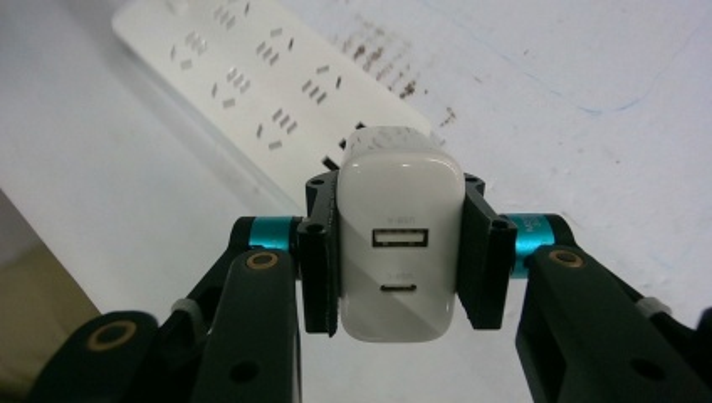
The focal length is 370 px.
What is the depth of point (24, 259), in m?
0.255
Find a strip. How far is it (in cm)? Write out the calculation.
Pixel: (252, 76)
Edges: (220, 130), (311, 32)
Span in pixels = √((311 − 220)² + (130 − 32)²) = 134 px
True span ≈ 8.4 cm
Depth = focal length × true span / span in pixels = 370 × 8.4 / 134 = 23.2 cm
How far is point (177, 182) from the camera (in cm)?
24.3
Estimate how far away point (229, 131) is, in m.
0.217
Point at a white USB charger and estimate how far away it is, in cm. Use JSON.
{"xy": [402, 244], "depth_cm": 9.5}
